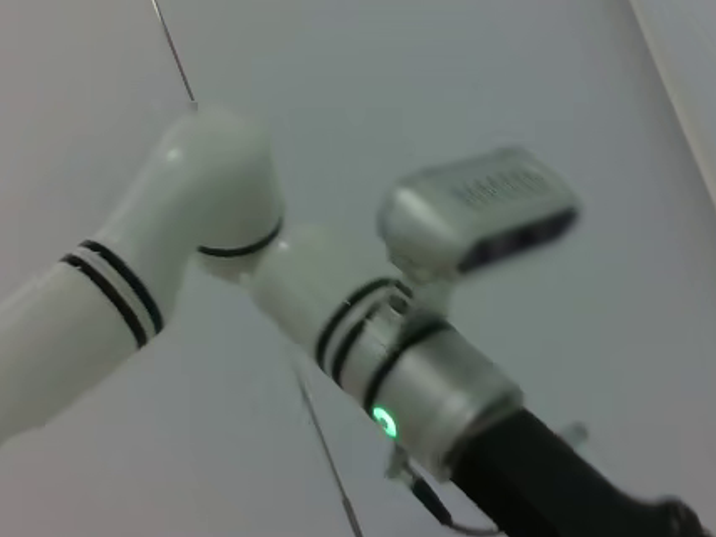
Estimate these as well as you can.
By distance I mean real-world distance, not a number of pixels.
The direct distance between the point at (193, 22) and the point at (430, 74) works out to 221 mm.
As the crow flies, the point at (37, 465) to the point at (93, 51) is 361 mm.
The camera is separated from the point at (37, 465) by 848 mm.
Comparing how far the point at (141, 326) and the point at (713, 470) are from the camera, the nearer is the point at (141, 326).
